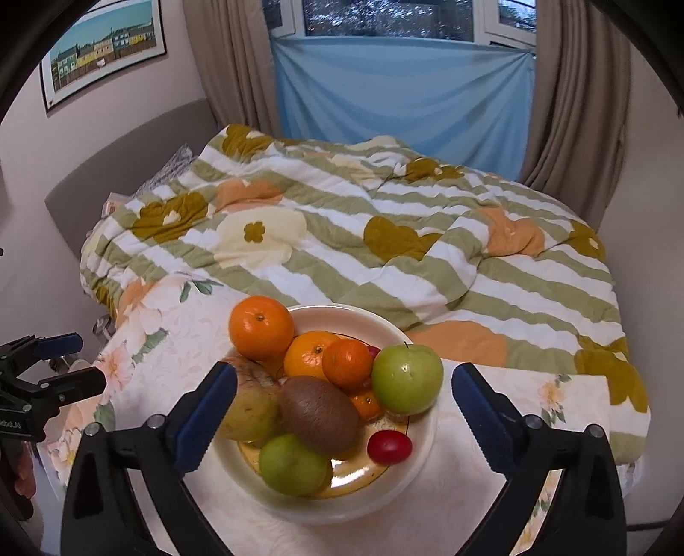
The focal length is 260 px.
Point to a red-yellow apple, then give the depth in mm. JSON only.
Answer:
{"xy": [250, 410], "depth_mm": 163}

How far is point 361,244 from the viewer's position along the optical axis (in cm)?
63.0

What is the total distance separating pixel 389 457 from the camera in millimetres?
170

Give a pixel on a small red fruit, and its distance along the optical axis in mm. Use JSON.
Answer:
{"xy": [389, 446], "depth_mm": 172}

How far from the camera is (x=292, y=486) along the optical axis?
148 millimetres

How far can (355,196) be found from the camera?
2.405 ft

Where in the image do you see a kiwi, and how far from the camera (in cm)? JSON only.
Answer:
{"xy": [319, 414], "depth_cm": 15.5}

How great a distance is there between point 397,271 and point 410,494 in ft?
1.337

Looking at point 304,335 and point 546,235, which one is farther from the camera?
point 546,235

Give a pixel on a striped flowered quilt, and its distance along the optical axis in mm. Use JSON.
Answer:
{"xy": [384, 240], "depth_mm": 603}

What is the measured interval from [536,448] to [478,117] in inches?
53.70

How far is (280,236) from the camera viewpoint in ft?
2.195

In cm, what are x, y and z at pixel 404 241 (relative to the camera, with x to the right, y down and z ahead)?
(14.3, -11.8, 59.2)

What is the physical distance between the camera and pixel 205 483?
0.575 feet

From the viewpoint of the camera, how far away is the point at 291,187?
0.801 meters

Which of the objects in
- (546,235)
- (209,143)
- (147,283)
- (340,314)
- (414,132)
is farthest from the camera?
(414,132)

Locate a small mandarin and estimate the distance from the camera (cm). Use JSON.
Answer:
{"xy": [346, 362], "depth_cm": 17.9}

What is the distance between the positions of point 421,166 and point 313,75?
831 mm

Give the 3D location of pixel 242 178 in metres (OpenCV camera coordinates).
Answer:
(-0.349, -0.396, 0.803)

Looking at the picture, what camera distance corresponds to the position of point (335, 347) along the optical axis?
0.619 feet

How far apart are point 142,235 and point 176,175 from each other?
1.425 ft

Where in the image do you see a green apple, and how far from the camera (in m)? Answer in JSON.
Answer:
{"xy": [406, 378], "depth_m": 0.167}

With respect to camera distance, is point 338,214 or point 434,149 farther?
point 434,149
